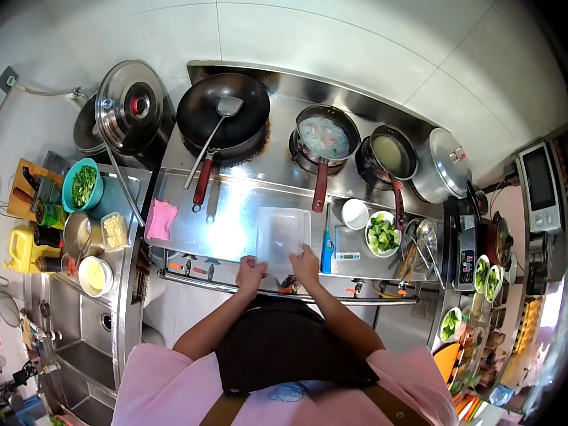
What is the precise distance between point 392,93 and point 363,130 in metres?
0.241

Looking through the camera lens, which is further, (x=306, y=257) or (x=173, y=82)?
(x=173, y=82)

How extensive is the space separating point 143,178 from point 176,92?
506mm

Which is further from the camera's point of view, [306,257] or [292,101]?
[292,101]

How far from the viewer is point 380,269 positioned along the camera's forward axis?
831 millimetres

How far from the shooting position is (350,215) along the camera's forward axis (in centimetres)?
79.0

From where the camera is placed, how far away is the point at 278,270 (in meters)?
1.422

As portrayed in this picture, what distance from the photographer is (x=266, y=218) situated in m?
0.706

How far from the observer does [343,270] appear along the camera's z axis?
80.7cm

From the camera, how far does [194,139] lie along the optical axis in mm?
665

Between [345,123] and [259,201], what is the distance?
45.6 cm

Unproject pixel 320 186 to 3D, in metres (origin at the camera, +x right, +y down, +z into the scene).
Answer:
(0.108, -0.077, 0.638)

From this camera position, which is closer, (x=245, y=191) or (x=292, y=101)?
(x=245, y=191)

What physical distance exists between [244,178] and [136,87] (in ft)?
2.017

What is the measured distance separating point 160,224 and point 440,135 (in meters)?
1.145

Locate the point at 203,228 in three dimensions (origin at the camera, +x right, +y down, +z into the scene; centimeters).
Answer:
(-29.1, 5.5, 75.0)

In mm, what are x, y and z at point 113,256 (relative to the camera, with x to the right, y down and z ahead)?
(-639, 164, 629)

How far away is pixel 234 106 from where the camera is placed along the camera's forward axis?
777 millimetres

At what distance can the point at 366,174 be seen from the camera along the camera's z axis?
79.9 cm

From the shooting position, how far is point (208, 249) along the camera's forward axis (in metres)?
0.752

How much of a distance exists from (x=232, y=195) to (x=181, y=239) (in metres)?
0.250
